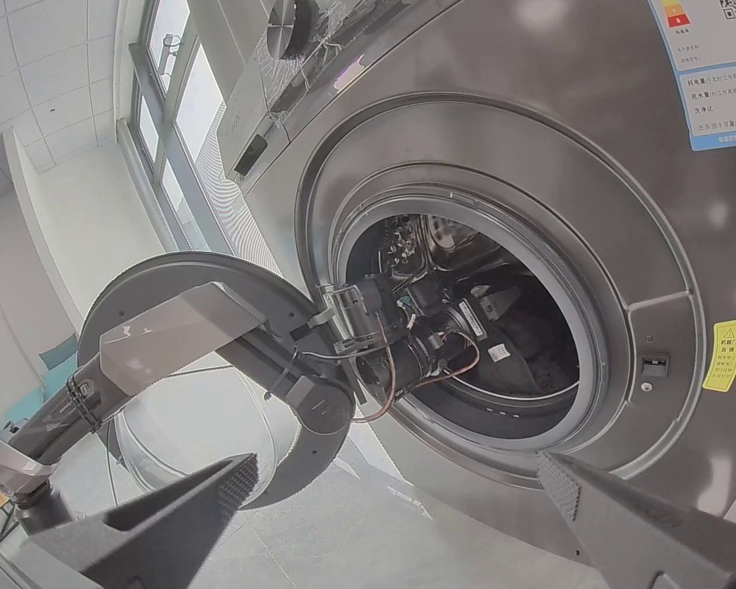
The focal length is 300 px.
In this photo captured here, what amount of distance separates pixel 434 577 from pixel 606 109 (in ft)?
2.289

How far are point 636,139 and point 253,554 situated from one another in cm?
100.9

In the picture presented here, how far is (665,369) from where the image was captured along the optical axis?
0.467 feet

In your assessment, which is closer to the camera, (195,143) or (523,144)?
(523,144)

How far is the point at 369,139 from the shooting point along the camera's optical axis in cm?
23.3

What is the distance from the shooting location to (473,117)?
0.538 feet

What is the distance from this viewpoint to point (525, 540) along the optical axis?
0.399 metres

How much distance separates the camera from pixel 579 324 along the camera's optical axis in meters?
0.179

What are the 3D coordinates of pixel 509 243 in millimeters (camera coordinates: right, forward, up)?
(95, 190, 35)

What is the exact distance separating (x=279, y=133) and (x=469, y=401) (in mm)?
420

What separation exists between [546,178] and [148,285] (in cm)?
46.0

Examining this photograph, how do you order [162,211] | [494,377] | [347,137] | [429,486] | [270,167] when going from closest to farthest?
[347,137] → [270,167] → [494,377] → [429,486] → [162,211]

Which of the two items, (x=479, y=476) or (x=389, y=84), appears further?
(x=479, y=476)

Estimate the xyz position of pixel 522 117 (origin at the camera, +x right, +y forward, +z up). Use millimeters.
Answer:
(84, 142, 100)

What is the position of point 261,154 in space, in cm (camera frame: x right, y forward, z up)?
(-13.3, 34.9, 17.2)

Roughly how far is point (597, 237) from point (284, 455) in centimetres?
50.2

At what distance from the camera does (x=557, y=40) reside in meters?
0.105

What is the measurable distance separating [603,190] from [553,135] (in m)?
0.041

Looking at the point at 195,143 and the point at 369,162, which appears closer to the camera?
the point at 369,162

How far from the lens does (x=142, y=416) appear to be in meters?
0.393

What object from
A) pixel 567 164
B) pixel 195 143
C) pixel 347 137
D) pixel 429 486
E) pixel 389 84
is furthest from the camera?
pixel 195 143

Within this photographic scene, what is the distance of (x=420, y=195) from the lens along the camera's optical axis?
22.5 cm

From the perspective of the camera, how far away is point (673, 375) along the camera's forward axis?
139 millimetres
